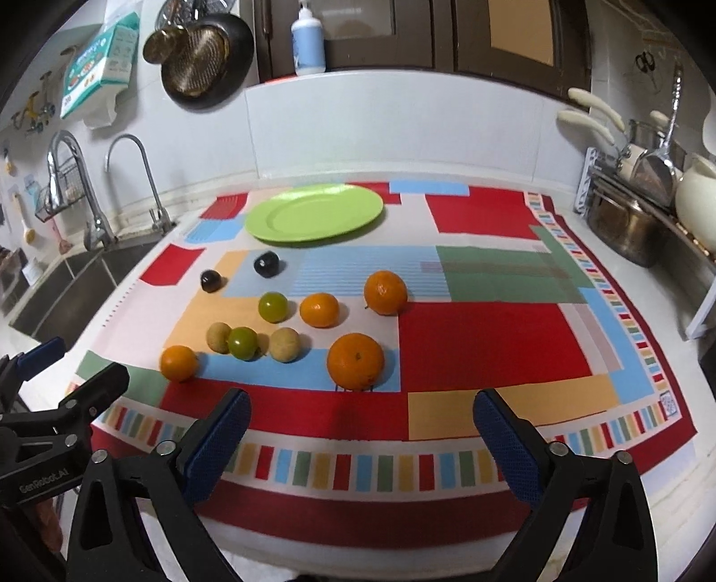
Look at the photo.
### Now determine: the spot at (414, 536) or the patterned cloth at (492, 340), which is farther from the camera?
the patterned cloth at (492, 340)

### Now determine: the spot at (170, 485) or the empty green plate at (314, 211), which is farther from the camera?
the empty green plate at (314, 211)

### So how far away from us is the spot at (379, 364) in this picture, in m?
approximately 0.186 meters

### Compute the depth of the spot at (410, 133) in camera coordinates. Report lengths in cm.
approximately 43.4 centimeters

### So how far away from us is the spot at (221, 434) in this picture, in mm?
approximately 79 millimeters

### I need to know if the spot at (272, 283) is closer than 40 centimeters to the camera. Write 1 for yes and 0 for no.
1

